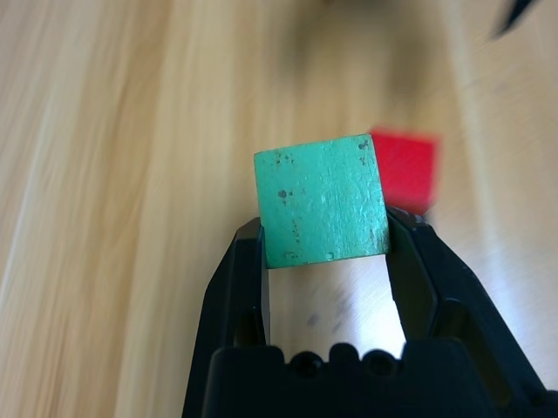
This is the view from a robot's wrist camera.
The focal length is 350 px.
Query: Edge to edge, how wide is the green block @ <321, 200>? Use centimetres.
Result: My estimate is 4.2 centimetres.
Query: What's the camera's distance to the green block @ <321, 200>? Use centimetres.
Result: That's 11.8 centimetres.
